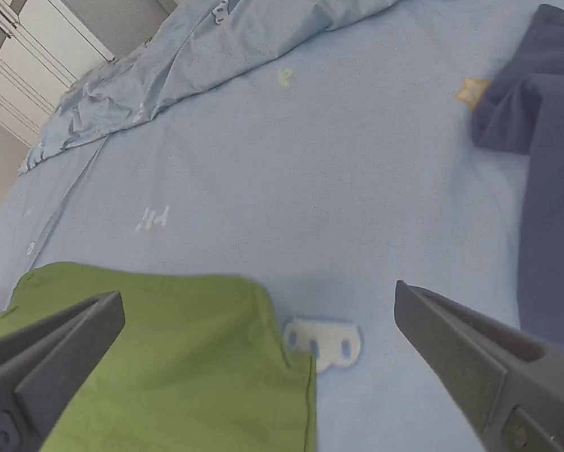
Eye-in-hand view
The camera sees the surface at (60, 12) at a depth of 76.5 centimetres.
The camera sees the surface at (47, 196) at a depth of 58.0 centimetres.
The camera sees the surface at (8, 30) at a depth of 81.4 centimetres.
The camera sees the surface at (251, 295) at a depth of 21.0 centimetres.
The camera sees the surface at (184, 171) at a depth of 32.8 centimetres.
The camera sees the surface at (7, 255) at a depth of 55.2 centimetres.
